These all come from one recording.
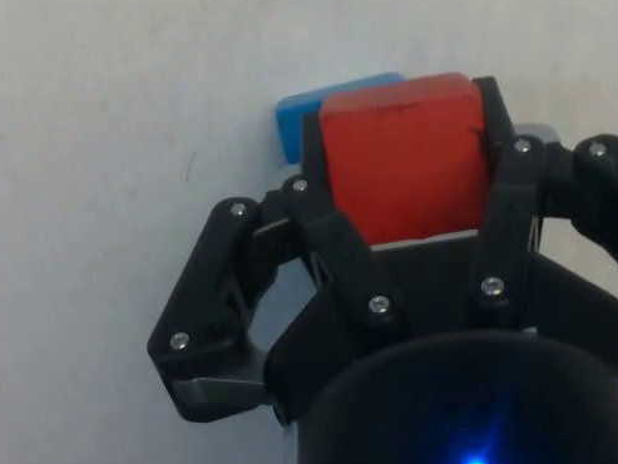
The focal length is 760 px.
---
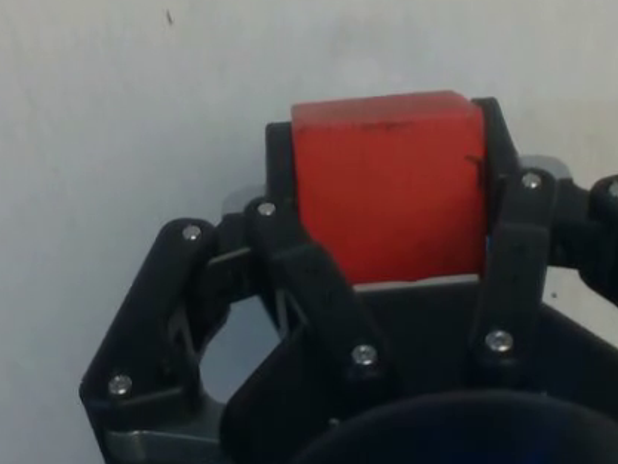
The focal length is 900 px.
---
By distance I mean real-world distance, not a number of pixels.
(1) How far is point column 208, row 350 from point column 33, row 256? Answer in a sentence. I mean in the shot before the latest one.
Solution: The Euclidean distance from point column 208, row 350 to point column 33, row 256 measures 21.5 cm.
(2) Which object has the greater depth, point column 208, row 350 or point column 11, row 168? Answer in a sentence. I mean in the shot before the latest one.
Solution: Ranking point column 208, row 350 and point column 11, row 168 by depth, the farther comes out as point column 11, row 168.
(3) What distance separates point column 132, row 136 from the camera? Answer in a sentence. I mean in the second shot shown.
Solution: From the lens, point column 132, row 136 is about 37.5 cm away.
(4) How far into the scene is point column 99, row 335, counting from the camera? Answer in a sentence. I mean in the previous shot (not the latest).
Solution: The estimated depth of point column 99, row 335 from the camera is 35.2 cm.
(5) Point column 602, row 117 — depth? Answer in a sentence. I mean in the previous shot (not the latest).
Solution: Point column 602, row 117 is at a depth of 32.1 cm.
